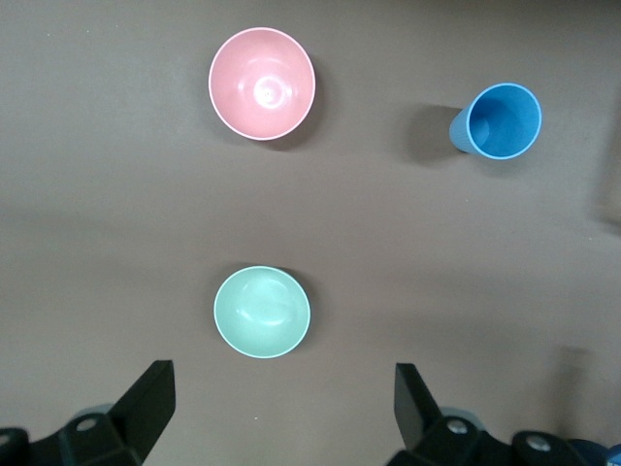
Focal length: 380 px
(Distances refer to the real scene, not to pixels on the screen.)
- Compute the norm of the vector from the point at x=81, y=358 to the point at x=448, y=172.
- 25.5 in
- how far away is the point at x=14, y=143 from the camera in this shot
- 21.8 in
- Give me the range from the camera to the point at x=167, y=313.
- 23.2 in
